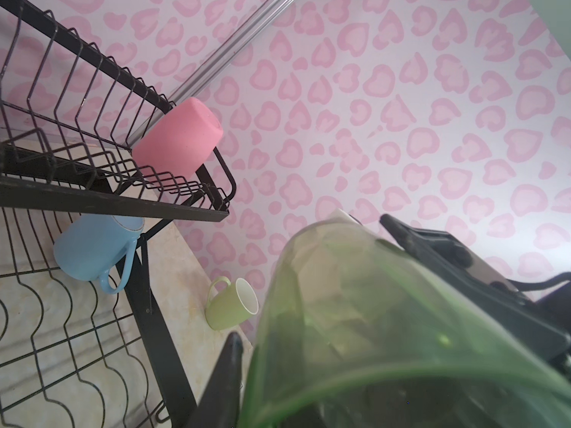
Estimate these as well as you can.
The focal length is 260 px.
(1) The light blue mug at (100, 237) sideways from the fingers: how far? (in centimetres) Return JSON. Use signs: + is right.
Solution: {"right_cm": -20.5}
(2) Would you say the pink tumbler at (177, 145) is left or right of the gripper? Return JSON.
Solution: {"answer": "left"}
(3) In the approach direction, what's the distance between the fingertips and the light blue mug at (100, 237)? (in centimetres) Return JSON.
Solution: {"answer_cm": 22.0}
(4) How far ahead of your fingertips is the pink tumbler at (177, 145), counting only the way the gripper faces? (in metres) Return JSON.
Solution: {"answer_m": 0.244}
